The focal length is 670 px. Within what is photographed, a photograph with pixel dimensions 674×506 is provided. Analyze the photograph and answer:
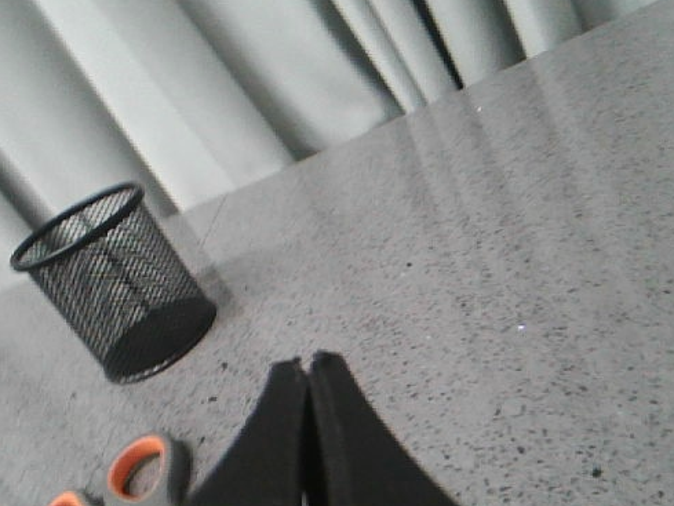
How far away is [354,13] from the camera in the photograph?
0.576 m

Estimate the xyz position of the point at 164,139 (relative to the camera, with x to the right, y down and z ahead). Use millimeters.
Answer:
(-163, -107, 630)

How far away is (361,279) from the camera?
0.394 meters

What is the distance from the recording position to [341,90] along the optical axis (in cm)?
63.5

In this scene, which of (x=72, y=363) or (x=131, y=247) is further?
(x=72, y=363)

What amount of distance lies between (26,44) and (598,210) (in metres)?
0.530

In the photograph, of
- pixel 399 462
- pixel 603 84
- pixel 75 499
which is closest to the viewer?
pixel 399 462

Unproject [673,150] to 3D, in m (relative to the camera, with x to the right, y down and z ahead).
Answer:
(0.172, -0.053, 0.354)

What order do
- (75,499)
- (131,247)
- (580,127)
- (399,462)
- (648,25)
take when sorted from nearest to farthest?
(399,462) → (75,499) → (131,247) → (580,127) → (648,25)

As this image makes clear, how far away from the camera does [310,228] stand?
0.488 m

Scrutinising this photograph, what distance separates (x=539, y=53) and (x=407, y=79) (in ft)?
0.375

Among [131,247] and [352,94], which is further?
[352,94]

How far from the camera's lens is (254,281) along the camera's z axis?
0.457 meters

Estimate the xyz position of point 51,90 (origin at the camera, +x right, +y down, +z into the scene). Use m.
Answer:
(-0.272, -0.155, 0.632)

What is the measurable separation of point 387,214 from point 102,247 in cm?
18.3

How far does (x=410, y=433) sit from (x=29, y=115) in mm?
522

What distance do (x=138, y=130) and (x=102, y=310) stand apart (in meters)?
0.281

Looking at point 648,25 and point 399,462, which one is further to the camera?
point 648,25

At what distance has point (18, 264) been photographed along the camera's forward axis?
39.8 cm

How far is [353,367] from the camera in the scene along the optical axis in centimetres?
32.7

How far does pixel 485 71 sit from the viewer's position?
612mm

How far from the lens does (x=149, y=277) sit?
40.5 centimetres

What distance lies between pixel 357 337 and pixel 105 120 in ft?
1.413
